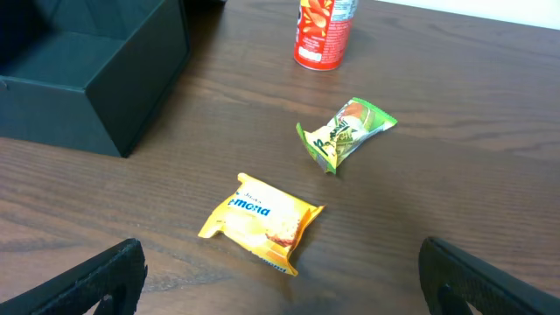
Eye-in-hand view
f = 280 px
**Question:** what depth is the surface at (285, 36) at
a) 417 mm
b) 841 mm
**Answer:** a

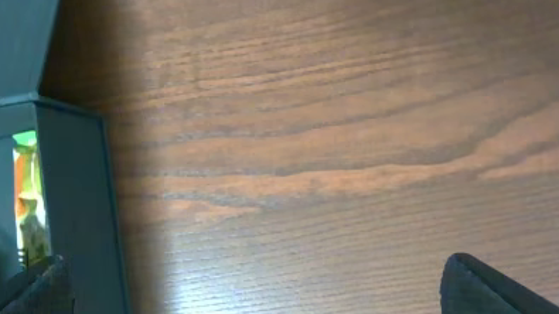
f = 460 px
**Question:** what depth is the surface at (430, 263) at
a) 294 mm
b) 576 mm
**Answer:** a

